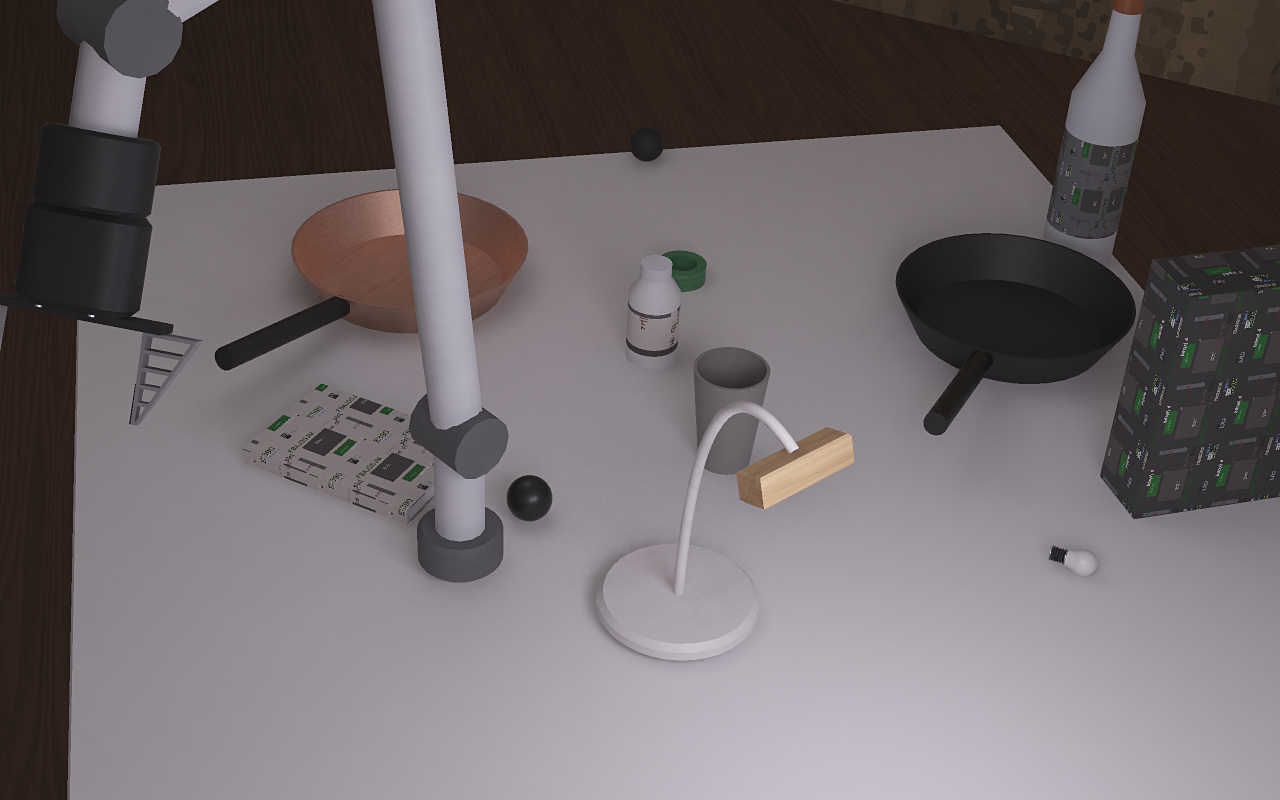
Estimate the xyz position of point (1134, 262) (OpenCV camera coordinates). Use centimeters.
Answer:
(92.9, -25.8, 339.8)

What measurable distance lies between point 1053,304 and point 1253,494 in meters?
0.340

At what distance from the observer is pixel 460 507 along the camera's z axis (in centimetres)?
145.7

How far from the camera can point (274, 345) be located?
1.667 meters

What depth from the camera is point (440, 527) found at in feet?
4.845

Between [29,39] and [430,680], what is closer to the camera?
[430,680]

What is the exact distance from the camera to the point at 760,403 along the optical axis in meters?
1.587

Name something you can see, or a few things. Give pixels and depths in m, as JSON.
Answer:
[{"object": "cup", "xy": [721, 388], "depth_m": 1.560}, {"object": "pan", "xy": [1010, 312], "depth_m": 1.865}]

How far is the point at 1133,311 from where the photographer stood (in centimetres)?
179.9

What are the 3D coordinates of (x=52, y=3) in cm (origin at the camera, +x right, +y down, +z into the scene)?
(-134.5, -90.8, 414.0)

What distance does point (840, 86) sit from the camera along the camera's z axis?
13.022ft

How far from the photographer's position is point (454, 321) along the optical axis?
4.419ft

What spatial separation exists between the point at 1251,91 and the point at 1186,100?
0.492ft

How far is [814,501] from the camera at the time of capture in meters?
1.599

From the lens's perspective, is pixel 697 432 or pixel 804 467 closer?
pixel 804 467

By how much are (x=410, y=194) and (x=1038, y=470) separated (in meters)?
0.679

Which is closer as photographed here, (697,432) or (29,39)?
(697,432)

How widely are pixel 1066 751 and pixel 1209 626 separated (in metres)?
0.207
